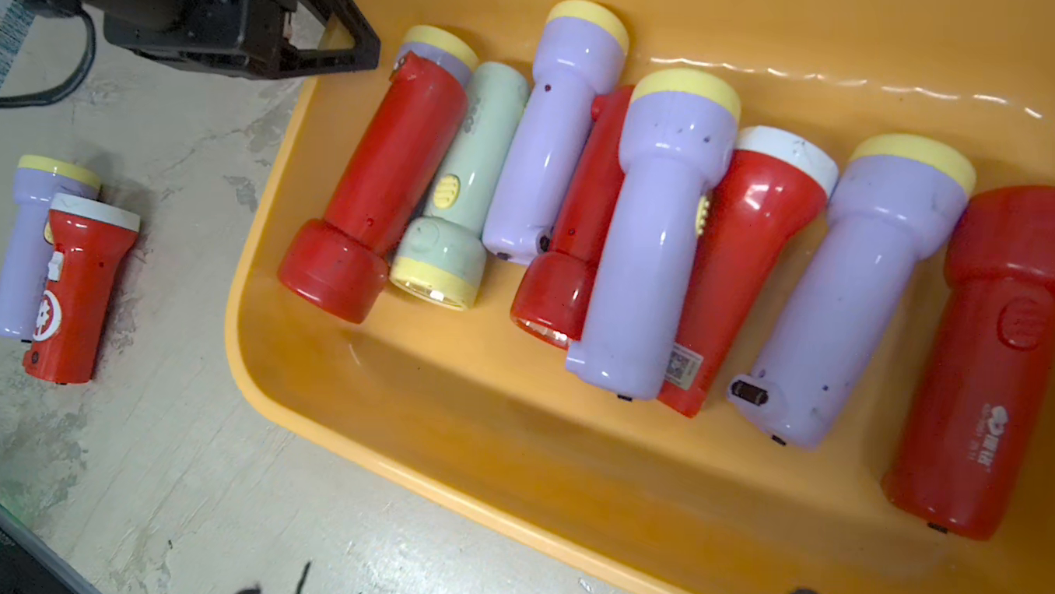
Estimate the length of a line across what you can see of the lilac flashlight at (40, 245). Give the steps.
Physical size ≈ 11.9 cm
Edge pixels: (18, 338), (62, 161)
Size in the image = √((62 - 18)² + (338 - 161)²) = 182 px
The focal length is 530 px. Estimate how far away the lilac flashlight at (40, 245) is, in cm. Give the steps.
Distance = focal length × physical size / size in the image = 530 × 11.9 / 182 = 34.7 cm
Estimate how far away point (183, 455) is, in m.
0.33
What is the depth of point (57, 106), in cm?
44.3
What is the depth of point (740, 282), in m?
0.22
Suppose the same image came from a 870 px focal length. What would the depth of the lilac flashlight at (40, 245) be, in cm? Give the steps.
Distance = focal length × physical size / size in the image = 870 × 11.9 / 182 = 56.9 cm
